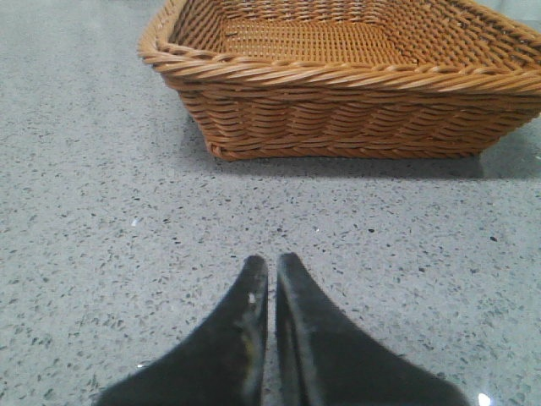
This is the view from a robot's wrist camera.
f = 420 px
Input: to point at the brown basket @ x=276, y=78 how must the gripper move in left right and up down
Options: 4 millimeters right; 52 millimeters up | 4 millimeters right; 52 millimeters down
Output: 4 millimeters right; 52 millimeters up
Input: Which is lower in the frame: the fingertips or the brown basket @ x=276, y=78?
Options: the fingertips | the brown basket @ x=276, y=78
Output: the fingertips
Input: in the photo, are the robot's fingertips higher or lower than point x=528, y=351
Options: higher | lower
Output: higher
